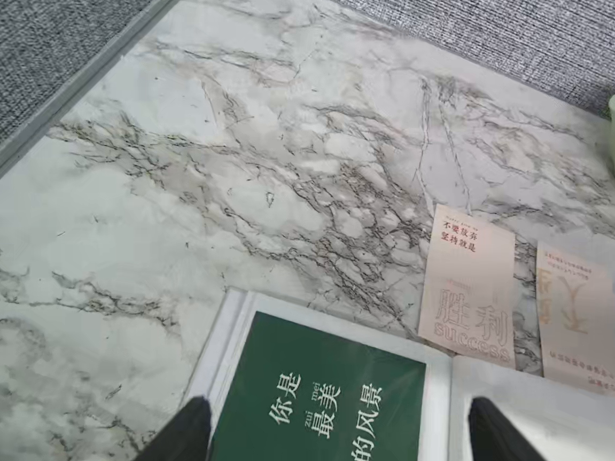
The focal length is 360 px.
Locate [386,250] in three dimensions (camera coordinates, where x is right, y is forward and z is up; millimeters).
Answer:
(77, 342, -18)

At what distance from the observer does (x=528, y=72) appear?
52.9 centimetres

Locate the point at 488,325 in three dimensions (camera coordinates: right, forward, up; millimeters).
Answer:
(169, 326, -82)

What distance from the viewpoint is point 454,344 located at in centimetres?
31.2

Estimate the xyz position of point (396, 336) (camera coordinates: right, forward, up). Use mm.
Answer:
(78, 307, -85)

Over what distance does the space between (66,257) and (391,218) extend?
0.281 metres

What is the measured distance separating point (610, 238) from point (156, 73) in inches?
21.43

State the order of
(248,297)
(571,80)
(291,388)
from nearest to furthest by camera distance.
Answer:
(291,388) < (248,297) < (571,80)

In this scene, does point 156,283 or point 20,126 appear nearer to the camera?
point 156,283

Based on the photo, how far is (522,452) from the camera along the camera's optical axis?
0.239ft

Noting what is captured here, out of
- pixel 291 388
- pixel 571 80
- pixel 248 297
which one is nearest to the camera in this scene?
pixel 291 388

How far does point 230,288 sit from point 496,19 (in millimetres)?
513

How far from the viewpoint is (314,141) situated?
38.8 cm

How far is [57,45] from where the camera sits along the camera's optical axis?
0.400m

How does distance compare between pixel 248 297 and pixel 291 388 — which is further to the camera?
pixel 248 297

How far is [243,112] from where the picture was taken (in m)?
0.387

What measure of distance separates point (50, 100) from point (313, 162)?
11.87 inches

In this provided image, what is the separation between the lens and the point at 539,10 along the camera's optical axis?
0.466m

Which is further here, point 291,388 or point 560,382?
point 560,382

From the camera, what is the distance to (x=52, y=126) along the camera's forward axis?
33.9cm

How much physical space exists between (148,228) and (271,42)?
272 mm

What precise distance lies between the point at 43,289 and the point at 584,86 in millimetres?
709

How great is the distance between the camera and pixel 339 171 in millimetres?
375
